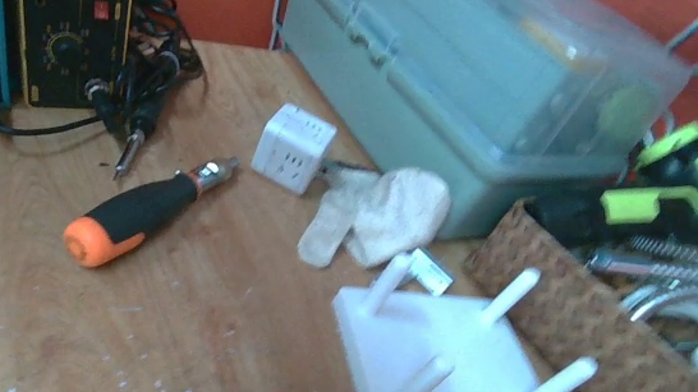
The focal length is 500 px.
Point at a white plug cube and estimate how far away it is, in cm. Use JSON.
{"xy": [295, 147], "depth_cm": 44.0}
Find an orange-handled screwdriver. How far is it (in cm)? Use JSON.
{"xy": [142, 211], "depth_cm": 35.1}
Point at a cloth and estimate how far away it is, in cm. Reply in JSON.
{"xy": [379, 216], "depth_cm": 44.0}
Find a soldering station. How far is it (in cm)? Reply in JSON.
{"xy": [8, 17], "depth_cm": 38.2}
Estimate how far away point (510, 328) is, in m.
0.425
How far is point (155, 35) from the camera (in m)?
0.576
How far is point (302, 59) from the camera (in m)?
0.660
